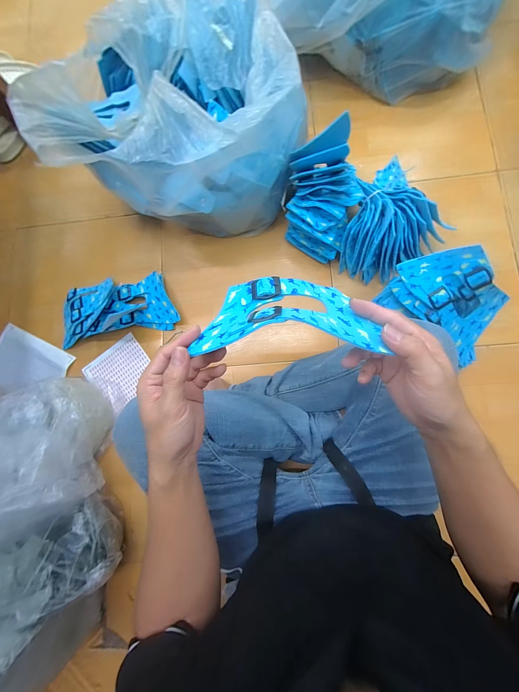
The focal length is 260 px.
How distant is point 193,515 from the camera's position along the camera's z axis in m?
0.279

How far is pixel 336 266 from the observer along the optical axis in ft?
1.969

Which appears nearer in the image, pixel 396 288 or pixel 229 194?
pixel 396 288

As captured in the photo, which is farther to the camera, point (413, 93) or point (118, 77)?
point (413, 93)

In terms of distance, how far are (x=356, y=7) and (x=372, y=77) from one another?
0.444 feet

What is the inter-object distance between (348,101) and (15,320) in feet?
3.233

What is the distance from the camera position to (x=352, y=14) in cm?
51.3

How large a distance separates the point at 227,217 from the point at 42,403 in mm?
539

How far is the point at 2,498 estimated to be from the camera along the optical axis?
42.2cm

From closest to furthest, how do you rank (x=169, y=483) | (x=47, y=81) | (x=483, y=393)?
(x=169, y=483) < (x=47, y=81) < (x=483, y=393)

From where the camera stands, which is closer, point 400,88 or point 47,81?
point 47,81

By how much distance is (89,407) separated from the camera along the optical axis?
0.560 metres

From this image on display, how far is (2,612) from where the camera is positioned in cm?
41.0

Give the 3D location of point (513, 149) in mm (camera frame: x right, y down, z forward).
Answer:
(588, -455, 606)

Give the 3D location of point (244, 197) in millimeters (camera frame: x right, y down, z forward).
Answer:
(-30, -293, 517)

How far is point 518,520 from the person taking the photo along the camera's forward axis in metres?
0.243

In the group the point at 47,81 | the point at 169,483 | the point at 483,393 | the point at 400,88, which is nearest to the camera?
the point at 169,483

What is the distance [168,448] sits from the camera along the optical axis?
0.797ft

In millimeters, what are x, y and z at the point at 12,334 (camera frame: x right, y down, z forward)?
(-615, -28, 653)

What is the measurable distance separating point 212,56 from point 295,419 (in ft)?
2.261

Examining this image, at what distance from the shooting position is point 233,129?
1.244ft

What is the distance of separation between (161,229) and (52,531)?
25.56 inches

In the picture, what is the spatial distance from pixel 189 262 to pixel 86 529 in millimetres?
590
